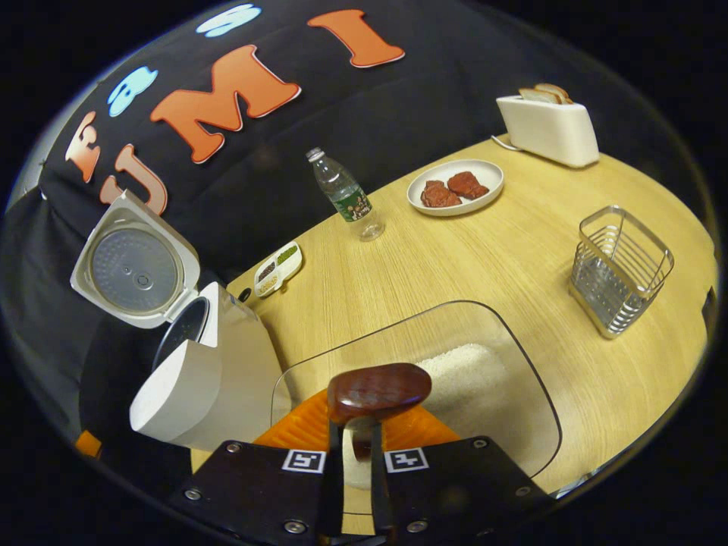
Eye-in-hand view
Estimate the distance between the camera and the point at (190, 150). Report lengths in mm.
Roughly 457 mm.
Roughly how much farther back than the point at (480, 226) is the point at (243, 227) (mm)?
Roughly 331 mm.
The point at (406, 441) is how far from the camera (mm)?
Roughly 78 mm.
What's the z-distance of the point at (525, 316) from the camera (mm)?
Roughly 217 mm.
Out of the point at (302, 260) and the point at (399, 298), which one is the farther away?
The point at (302, 260).
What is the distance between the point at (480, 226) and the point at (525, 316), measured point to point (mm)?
Roughly 185 mm.
